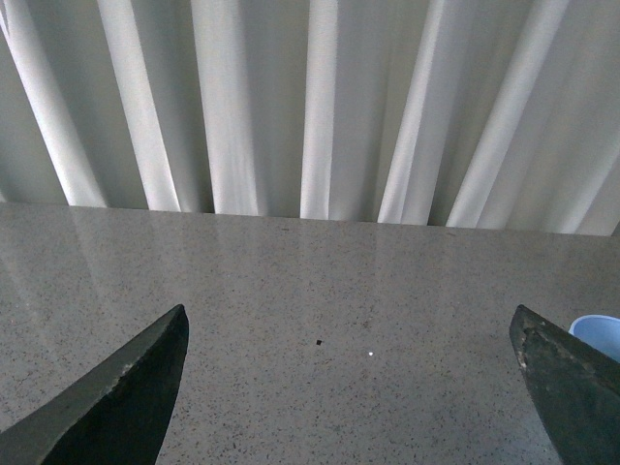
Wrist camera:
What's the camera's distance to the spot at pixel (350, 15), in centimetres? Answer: About 48.9 centimetres.
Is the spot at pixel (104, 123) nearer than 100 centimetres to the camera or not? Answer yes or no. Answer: Yes.
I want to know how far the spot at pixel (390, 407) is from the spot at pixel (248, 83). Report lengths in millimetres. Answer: About 456 millimetres.
